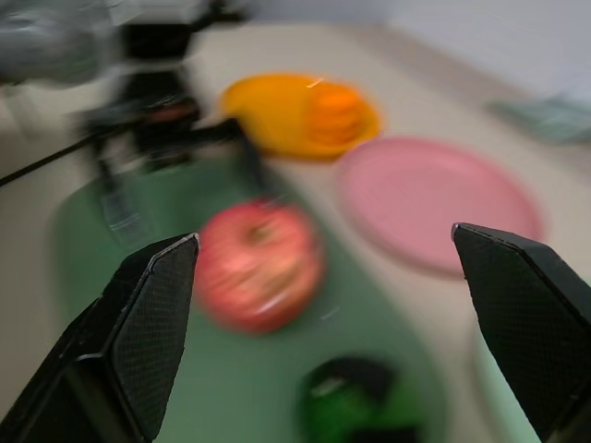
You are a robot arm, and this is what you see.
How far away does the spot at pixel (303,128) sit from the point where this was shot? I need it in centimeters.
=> 43.7 cm.
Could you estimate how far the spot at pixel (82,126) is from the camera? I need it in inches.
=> 8.0 in.
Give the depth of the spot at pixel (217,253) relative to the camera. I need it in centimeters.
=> 20.3 cm.
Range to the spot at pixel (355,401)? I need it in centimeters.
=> 16.6 cm.
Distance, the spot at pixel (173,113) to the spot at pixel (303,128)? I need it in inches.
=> 9.4 in.
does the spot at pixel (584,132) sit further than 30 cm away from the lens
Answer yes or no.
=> Yes.
